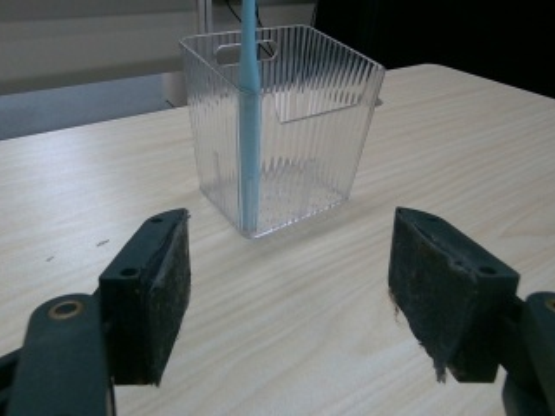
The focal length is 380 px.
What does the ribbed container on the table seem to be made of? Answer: It seems to be made of clear plastic.
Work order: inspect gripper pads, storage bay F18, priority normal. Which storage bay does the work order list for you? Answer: Bay F18
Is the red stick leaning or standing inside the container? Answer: The stick in the container is light blue, not red.
The bin located at [285, 130] is how far from the camera? Round it. Answer: 9 inches.
Could you estimate how far the light blue stick located at [248, 113] is from the camera? Round it. Answer: 8 inches.
How far from the bin located at [285, 130] is the light blue stick located at [248, 113]? Round it. Answer: 1 inch.
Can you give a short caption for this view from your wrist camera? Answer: Open gripper facing a container on a table
Now find how far pixel [150, 99] is from pixel [373, 351]. Round it. Answer: 96 inches.
